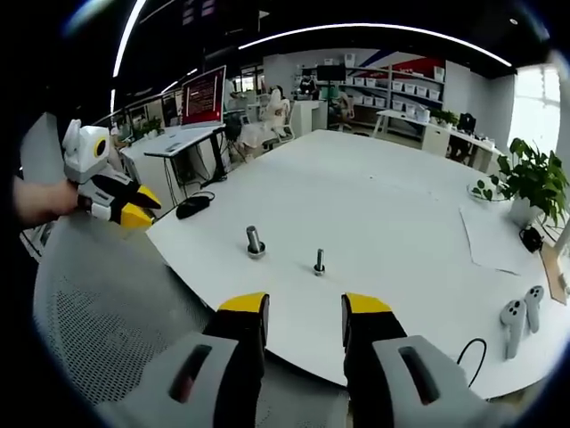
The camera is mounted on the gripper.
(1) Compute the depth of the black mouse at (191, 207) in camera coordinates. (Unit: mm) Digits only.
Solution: 481
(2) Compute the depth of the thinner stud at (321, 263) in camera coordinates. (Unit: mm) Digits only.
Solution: 309
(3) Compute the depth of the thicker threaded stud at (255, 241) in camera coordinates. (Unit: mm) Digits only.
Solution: 340
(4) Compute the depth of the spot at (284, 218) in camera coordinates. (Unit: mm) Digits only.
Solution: 455
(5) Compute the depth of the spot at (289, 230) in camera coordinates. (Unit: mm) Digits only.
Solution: 423
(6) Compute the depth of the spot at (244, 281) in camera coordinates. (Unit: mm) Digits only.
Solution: 318
